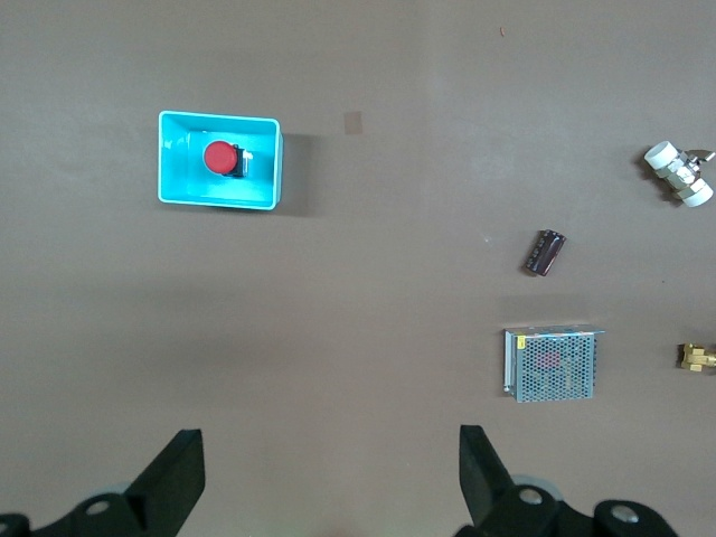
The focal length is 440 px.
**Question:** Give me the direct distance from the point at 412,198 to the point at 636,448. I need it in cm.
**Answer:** 51.8 cm

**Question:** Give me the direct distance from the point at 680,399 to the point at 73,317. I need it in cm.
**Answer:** 90.9 cm

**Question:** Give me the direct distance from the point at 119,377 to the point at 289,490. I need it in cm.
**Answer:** 30.7 cm

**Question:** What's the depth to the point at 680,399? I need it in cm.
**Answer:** 65.2 cm

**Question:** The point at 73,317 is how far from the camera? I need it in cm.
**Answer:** 61.9 cm

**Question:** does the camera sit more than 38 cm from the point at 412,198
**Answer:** Yes

